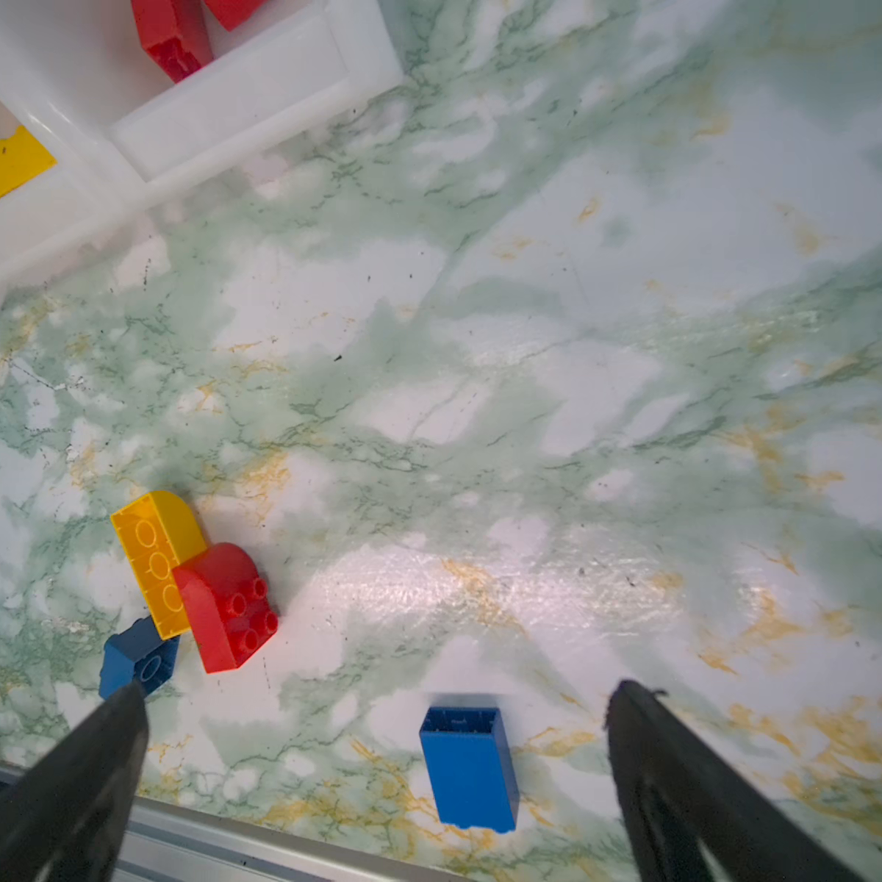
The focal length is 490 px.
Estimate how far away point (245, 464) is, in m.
0.24
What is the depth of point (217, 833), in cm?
27.9
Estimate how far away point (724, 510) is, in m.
0.16
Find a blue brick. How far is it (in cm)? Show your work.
Pixel: (461, 733)
Edge pixels: (430, 779), (510, 760)
Size in the image = √((510 - 430)² + (779 - 760)²) = 82 px
True size ≈ 3.4 cm
Distance from the camera = focal length · true size / size in the image = 490 · 3.4 / 82 = 20.3 cm
